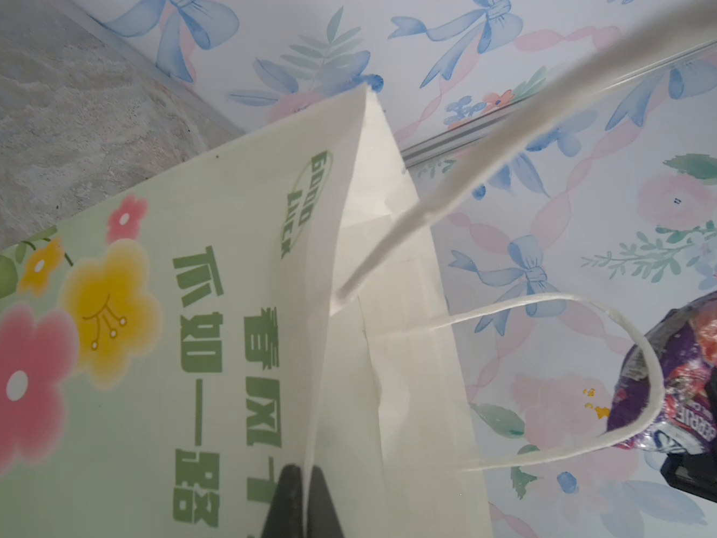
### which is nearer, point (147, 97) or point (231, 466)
Point (231, 466).

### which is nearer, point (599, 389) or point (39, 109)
Point (39, 109).

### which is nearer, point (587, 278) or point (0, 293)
Point (0, 293).

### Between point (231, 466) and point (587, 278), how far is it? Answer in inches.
About 28.3 inches apart.

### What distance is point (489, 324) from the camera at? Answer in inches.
Approximately 28.7 inches.

